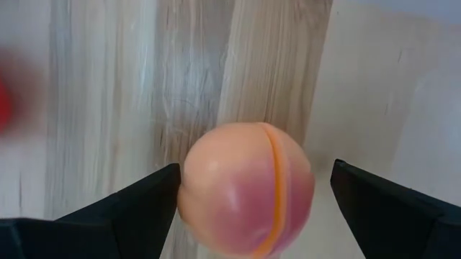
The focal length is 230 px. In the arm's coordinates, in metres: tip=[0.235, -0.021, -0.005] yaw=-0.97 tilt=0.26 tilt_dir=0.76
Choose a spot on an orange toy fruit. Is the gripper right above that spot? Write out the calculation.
Orange toy fruit: pixel (245, 195)
Spot straight below the gripper: (254, 172)
Offset right in the image ≈ -0.004 m
Offset up in the image ≈ 0.000 m
Image right, in the arm's axes = (cos(yaw), sin(yaw)) = (cos(-0.97), sin(-0.97)) = (0.565, -0.825)
Image up, in the arm's axes = (-sin(yaw), cos(yaw)) = (0.825, 0.565)
Move = offset right × image right + offset up × image up = -0.004 × (0.565, -0.825) + 0.000 × (0.825, 0.565) = (-0.002, 0.003) m
Goal = tip + move = (0.235, -0.021) + (-0.002, 0.003) = (0.233, -0.018) m
Distance to move = √((-0.002)² + 0.003²) = 0.004 m
Lined up (within 0.02 m)? 0.004 < 0.02, so yes
